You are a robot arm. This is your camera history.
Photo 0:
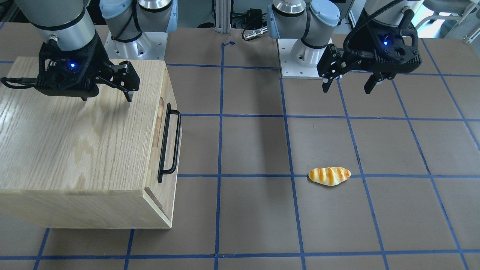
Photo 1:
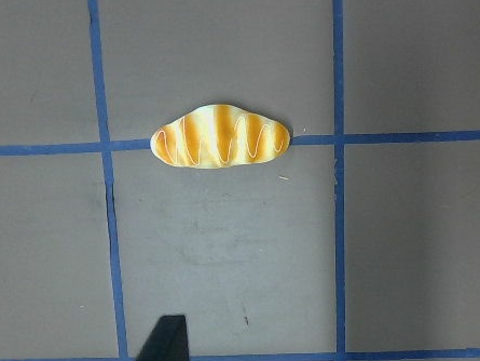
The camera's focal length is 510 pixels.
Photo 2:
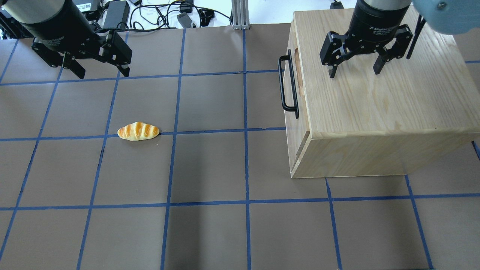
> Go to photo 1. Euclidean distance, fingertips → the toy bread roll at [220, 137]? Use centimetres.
Around 35.4 centimetres
